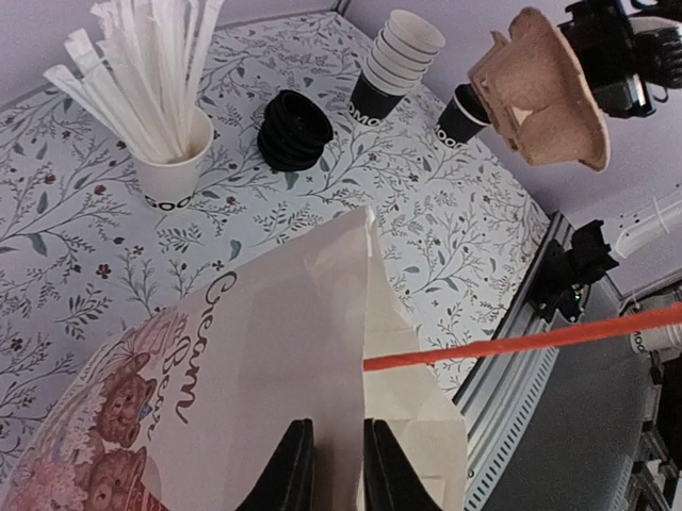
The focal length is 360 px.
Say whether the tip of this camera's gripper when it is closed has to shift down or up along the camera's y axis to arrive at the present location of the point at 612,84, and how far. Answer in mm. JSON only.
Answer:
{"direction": "up", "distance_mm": 171}

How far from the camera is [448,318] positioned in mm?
473

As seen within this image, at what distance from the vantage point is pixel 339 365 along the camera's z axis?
0.344 ft

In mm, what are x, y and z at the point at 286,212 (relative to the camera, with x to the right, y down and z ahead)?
(-65, -47, 450)

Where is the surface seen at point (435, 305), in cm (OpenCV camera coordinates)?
(13.2, 7.4, 47.5)

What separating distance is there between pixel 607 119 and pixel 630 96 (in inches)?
20.03

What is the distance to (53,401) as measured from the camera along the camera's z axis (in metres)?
0.255

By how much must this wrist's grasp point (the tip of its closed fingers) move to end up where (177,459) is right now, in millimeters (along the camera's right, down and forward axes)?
(-68, 36, 32)

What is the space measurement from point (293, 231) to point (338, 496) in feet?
1.245

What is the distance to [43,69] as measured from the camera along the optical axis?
0.374 m

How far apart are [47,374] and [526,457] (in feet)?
1.991

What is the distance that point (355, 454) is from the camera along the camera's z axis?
8.4cm

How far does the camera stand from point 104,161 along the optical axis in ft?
1.250

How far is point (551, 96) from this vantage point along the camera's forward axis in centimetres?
15.5

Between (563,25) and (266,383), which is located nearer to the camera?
(266,383)

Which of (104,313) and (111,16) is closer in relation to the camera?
(111,16)

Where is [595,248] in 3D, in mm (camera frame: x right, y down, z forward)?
(412, -3, 483)

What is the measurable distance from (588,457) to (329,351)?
65.6 cm

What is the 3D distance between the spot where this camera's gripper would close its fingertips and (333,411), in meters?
0.007

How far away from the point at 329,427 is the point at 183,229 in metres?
0.349

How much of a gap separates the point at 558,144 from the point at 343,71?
561mm

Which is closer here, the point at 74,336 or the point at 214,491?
the point at 214,491

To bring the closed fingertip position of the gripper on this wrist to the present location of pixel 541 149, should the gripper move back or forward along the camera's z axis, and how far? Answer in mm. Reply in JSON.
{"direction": "forward", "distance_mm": 78}

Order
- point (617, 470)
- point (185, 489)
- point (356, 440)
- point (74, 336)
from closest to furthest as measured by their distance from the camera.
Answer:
point (356, 440)
point (185, 489)
point (74, 336)
point (617, 470)

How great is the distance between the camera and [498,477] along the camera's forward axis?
389 mm

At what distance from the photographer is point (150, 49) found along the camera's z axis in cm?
24.0

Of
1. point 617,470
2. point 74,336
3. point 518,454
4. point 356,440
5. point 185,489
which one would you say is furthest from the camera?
point 617,470
